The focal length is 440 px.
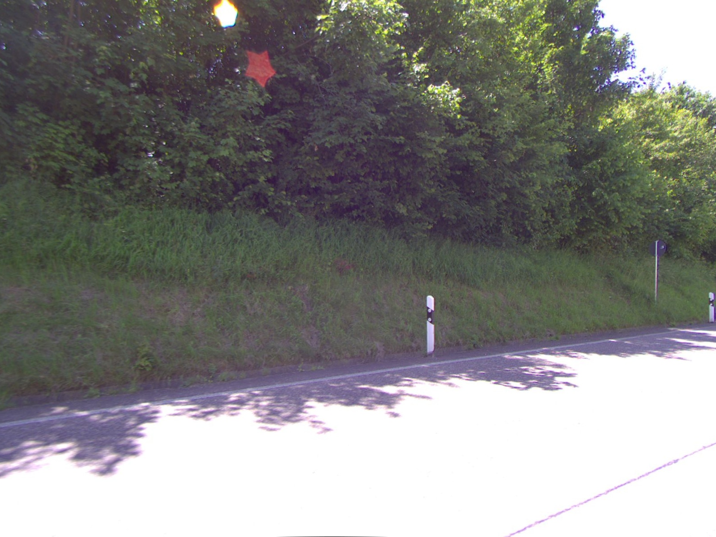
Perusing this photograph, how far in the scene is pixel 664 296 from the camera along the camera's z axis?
1798 centimetres

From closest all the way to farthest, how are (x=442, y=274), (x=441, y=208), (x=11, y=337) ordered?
(x=11, y=337), (x=442, y=274), (x=441, y=208)

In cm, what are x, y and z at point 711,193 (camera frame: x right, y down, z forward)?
(1959, -402, 2559)

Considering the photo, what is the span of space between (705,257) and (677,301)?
1340 centimetres

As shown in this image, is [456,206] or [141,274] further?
[456,206]

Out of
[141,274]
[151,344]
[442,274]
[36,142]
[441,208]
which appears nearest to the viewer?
[151,344]

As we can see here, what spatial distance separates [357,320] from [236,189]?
3.78 meters

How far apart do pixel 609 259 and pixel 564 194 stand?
3742 mm

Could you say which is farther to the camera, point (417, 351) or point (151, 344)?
point (417, 351)

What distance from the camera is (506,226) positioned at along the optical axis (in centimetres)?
1456

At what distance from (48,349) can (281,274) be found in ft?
13.5

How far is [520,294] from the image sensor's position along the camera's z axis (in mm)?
12885

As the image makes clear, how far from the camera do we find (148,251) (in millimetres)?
7292

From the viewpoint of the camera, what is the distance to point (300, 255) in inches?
364

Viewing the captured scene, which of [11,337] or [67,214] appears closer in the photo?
[11,337]

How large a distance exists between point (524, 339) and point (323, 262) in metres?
5.30

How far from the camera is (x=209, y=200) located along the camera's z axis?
31.2 ft

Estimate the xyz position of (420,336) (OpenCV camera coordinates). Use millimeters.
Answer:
(1265, 1318, 9008)

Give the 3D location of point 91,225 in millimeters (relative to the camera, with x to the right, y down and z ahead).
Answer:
(-4571, -705, 7325)

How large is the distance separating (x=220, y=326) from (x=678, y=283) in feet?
69.3

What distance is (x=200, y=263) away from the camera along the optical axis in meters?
7.75

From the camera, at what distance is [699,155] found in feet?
86.1

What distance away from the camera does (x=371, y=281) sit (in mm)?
9978
